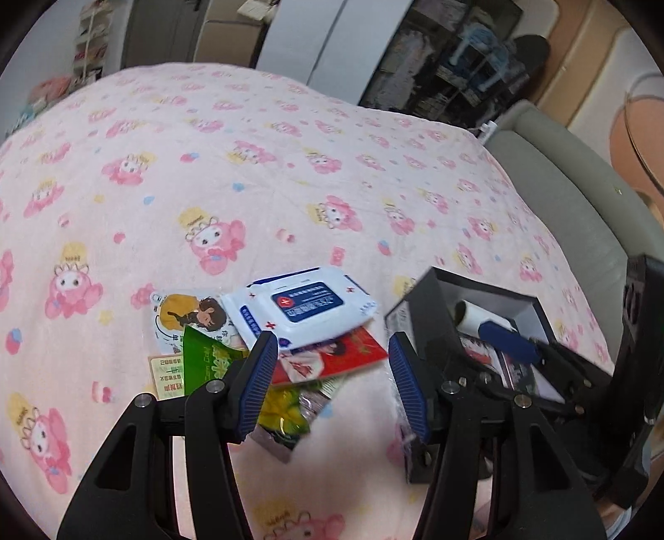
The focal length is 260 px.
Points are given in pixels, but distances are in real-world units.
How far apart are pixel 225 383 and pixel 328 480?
0.20m

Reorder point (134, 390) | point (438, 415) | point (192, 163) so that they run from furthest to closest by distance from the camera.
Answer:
1. point (192, 163)
2. point (134, 390)
3. point (438, 415)

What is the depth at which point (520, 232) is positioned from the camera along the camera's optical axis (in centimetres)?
62.4

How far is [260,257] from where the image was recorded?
31.0 cm

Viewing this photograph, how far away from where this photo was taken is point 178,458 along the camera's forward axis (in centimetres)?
14.6

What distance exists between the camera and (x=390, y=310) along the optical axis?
13.45 inches

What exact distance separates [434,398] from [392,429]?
21.6 centimetres

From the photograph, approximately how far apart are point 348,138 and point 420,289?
55.9 centimetres

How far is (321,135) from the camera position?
61.3cm

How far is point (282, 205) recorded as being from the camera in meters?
0.38

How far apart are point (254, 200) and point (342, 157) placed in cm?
30.0

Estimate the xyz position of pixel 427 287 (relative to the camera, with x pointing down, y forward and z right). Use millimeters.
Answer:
(20, 280, 109)

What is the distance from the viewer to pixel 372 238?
416 mm

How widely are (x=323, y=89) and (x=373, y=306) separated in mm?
1759

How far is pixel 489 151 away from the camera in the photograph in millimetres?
1057

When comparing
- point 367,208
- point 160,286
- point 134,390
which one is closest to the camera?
point 134,390

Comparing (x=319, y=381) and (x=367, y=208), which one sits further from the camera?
(x=367, y=208)

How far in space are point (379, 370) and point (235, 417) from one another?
242 mm

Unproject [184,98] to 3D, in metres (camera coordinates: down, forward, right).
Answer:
(-0.469, 0.500, -0.403)

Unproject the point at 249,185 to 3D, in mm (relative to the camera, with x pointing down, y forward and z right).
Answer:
(-131, 370, -127)

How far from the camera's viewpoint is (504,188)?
84.0 cm

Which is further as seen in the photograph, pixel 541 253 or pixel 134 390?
pixel 541 253

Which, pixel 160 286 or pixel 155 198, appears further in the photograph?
pixel 155 198
